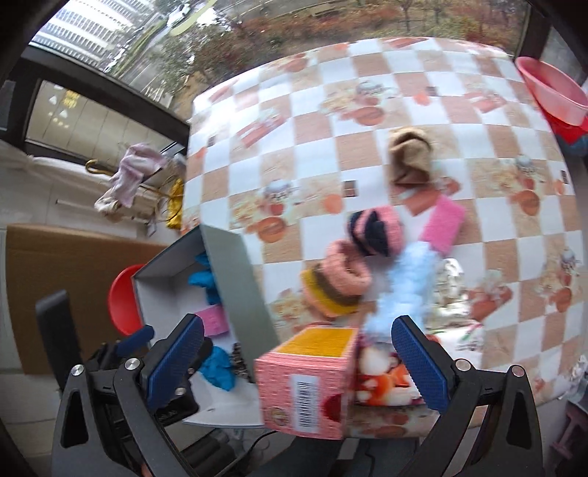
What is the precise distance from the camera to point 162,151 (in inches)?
40.99

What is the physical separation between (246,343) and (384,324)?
162 millimetres

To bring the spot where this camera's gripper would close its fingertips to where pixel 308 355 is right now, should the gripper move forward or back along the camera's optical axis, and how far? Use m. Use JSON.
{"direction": "forward", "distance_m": 0.055}

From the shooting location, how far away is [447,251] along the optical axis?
0.24 meters

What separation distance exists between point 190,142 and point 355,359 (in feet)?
1.73

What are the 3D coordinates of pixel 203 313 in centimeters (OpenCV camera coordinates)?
(-15.9, 10.8, 35.7)

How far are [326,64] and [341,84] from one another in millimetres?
68

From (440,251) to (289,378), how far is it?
0.724 ft

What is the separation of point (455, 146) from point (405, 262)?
208 millimetres

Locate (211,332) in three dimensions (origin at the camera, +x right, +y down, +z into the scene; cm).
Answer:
(-14.2, 13.8, 34.7)

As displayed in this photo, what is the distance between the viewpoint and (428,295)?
20.4 centimetres

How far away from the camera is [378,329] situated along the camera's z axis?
19.7cm

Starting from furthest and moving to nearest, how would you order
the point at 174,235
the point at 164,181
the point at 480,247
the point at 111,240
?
the point at 174,235 → the point at 164,181 → the point at 111,240 → the point at 480,247

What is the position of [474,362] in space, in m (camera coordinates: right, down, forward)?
(0.201, 0.126, 0.173)

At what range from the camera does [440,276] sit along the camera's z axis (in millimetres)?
222

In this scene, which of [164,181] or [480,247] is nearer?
[480,247]

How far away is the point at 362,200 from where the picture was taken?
30.2 cm

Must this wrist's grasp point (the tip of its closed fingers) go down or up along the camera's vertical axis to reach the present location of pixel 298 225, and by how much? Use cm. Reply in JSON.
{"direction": "up", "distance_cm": 7.4}

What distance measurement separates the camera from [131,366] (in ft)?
0.20

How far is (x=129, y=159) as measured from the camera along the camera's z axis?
642 millimetres

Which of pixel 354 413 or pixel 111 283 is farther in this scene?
pixel 111 283

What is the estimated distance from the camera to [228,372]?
32.0 cm

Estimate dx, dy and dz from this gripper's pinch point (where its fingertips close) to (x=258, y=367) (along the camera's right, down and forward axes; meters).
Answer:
(-0.034, 0.065, 0.047)

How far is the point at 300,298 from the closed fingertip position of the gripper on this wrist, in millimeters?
197

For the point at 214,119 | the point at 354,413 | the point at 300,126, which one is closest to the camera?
the point at 354,413

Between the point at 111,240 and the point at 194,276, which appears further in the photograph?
the point at 111,240

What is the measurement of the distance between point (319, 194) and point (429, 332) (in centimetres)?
23.8
